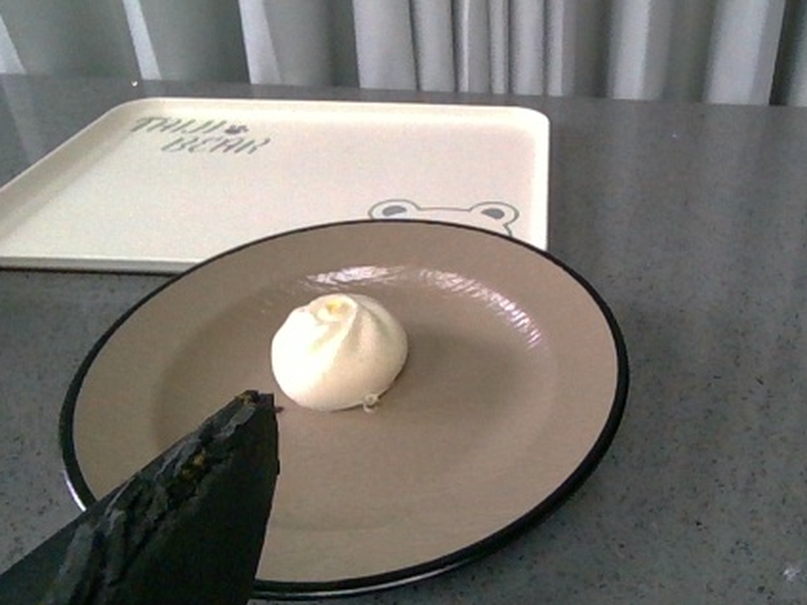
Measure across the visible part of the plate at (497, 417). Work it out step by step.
Real size ≈ 20.9 cm
Opposite edges: (62, 452), (626, 363)
Apparent size = sqrt((626 - 62)^2 + (452 - 363)^2) = 571 px
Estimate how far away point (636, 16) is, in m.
0.67
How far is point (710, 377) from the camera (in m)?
0.37
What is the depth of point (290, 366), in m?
0.31
